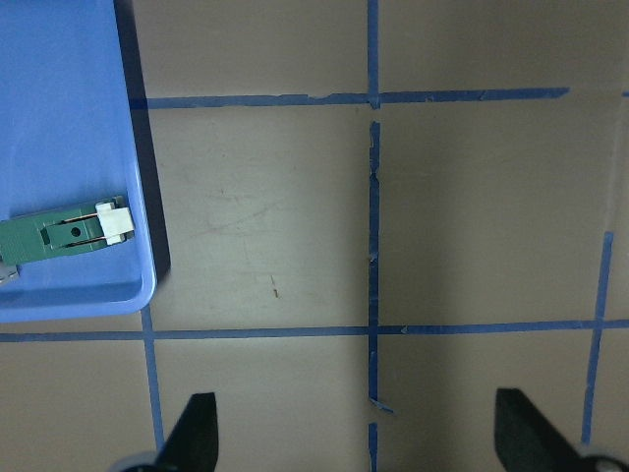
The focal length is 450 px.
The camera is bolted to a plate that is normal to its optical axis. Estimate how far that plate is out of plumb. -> Roughly 77 deg.
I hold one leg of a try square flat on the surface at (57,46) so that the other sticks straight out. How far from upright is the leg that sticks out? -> Roughly 1 deg.
